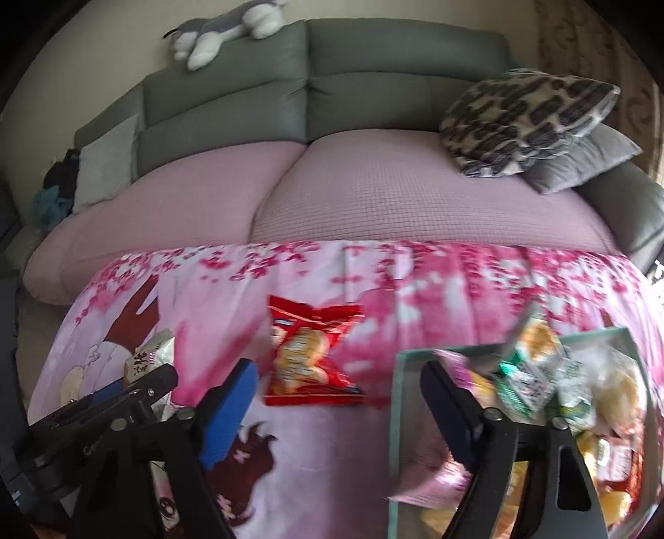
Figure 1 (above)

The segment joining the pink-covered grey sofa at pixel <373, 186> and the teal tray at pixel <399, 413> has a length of 33.4 centimetres.
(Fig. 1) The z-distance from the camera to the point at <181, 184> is 52.8 centimetres.
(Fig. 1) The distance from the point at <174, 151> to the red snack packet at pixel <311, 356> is 101.1 centimetres.
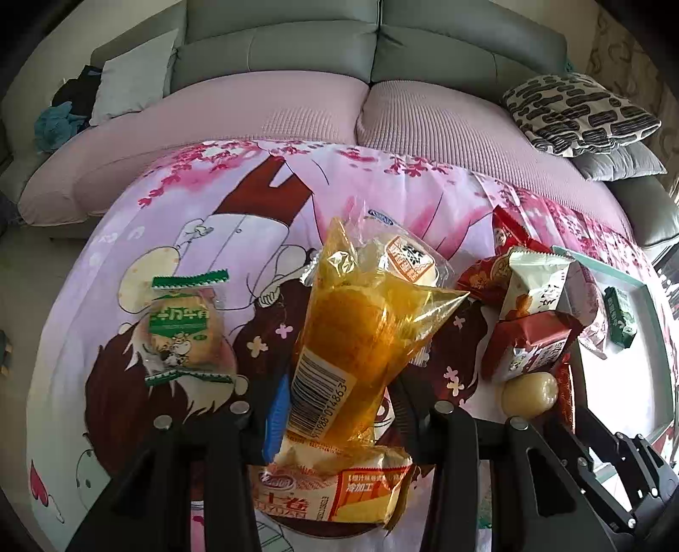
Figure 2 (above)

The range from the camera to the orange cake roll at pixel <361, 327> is 8.9 centimetres.
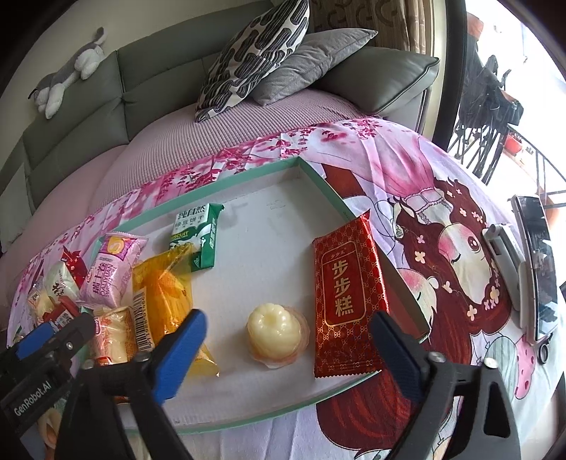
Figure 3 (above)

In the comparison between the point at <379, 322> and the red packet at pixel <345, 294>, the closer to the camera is the point at <379, 322>.
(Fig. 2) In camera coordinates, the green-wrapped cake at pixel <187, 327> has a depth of 14.3 centimetres.
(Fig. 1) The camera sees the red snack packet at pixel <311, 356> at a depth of 15.2 centimetres.
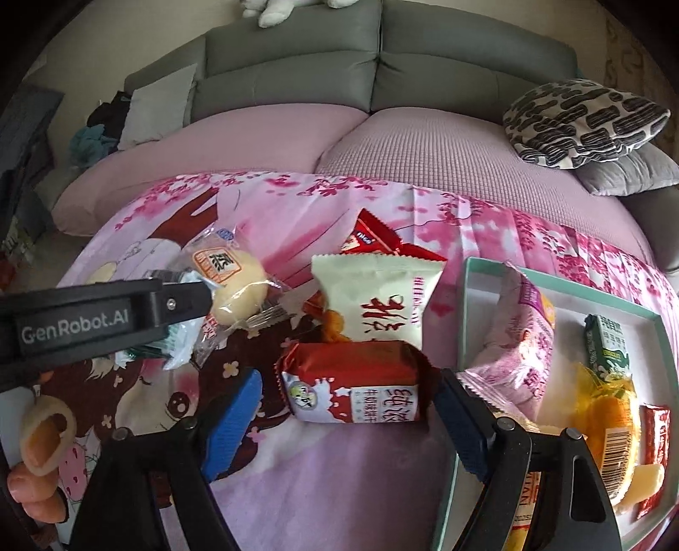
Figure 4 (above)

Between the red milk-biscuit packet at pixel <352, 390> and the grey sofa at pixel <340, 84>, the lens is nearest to the red milk-biscuit packet.
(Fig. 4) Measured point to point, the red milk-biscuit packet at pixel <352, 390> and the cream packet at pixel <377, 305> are 4.1 centimetres apart.
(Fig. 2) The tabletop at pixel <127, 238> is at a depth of 19.7 centimetres.
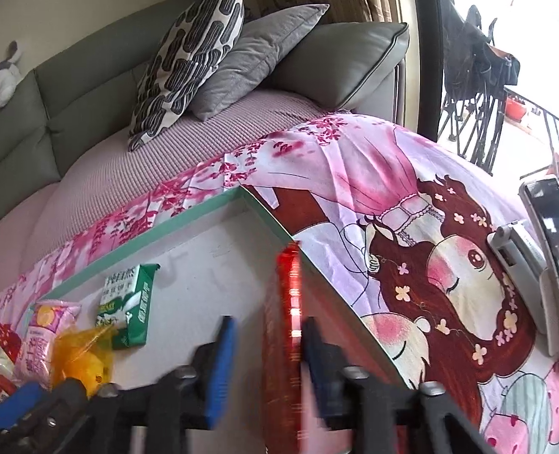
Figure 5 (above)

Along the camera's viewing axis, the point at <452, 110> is 97.7 centimetres out.
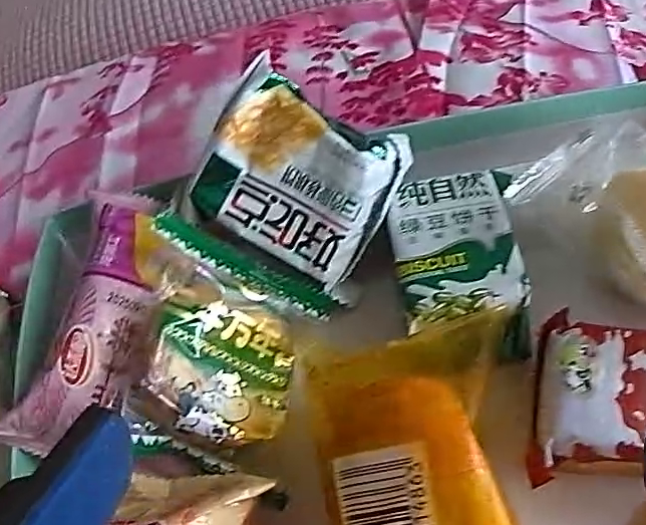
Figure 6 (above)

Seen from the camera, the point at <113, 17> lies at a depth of 39.2 centimetres.
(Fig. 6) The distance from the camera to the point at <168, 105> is 31.0 centimetres.
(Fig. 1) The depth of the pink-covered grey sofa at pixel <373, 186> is 37.3 centimetres.
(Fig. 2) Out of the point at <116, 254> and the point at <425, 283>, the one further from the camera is the point at <116, 254>.
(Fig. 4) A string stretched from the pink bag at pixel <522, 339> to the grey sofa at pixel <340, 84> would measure 91.2 centimetres.
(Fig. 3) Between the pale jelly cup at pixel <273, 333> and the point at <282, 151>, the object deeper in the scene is the point at <282, 151>.
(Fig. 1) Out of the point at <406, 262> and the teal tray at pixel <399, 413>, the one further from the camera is the point at <406, 262>.
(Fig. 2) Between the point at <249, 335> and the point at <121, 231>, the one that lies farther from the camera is the point at <121, 231>.
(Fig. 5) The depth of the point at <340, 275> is 19.4 centimetres.
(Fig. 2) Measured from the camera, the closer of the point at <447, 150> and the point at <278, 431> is the point at <278, 431>.
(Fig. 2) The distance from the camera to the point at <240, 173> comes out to 25.2 centimetres.
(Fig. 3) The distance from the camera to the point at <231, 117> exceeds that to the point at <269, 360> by 28.0 centimetres.
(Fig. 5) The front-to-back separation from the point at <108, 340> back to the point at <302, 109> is 33.7 centimetres.
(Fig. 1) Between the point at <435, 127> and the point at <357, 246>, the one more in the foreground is the point at <357, 246>.
